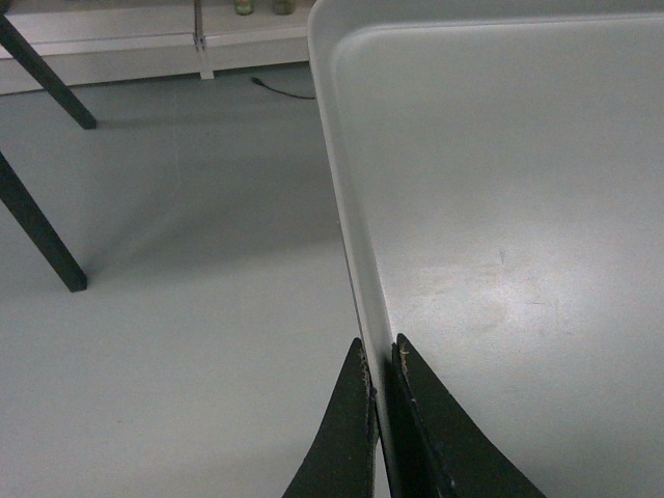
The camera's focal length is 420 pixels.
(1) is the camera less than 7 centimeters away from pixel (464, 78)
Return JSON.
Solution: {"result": false}
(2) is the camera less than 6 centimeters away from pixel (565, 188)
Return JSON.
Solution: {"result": false}
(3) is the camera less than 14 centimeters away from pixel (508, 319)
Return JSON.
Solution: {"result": true}
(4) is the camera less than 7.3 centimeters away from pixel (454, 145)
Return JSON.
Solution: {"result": false}
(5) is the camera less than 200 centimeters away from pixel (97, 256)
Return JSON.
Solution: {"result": true}
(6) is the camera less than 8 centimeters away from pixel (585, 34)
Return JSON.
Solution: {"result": false}
